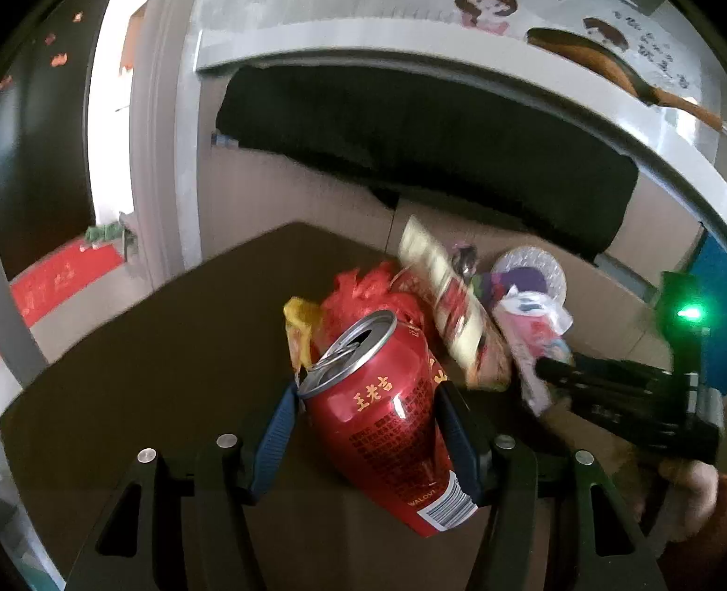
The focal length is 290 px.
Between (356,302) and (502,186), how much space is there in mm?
242

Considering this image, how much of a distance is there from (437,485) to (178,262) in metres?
0.738

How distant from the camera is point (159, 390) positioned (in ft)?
0.561

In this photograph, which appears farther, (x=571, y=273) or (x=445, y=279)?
(x=571, y=273)

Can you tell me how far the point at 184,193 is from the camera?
1.809ft

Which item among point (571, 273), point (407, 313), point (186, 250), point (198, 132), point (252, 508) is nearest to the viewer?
point (252, 508)

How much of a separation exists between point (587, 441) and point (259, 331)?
34.5 centimetres

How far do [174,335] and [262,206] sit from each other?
357mm

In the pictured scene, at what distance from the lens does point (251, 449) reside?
6.7cm

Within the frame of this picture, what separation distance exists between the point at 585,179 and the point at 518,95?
5.11 inches

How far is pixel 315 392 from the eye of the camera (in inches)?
3.64

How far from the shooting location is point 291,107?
0.357 metres

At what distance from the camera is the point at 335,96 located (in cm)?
32.8

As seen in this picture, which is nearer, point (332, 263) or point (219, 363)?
point (219, 363)

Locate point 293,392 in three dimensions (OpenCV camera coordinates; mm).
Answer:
(-26, 36, 101)

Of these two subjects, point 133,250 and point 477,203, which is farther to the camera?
point 133,250

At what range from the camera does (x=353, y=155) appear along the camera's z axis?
0.353 metres

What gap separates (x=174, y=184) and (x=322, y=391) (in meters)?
0.654

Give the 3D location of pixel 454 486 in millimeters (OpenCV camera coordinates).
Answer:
(37, 78, 95)

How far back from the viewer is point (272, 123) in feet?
1.240

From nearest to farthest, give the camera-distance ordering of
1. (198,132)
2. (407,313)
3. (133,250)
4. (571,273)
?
(407,313), (571,273), (198,132), (133,250)

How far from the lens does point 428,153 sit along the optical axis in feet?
1.033

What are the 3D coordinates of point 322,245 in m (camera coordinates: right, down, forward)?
(-0.059, -0.071, 0.408)
